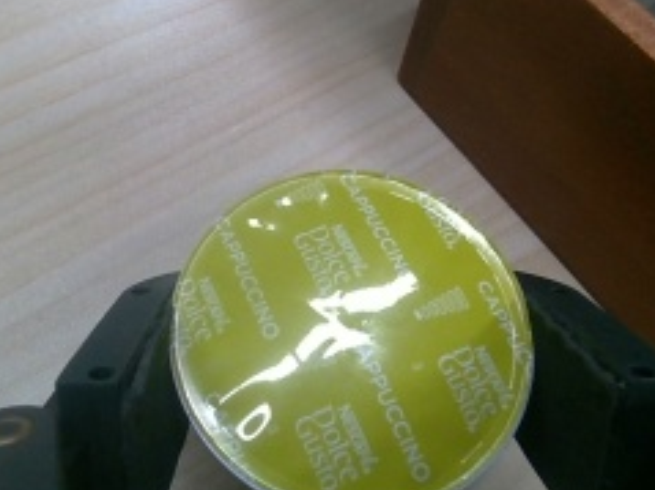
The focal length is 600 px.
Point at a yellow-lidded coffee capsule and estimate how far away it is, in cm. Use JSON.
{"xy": [354, 351], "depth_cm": 7.9}
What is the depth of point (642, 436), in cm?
6.8
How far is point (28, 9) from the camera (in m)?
0.151
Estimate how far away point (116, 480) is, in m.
0.069
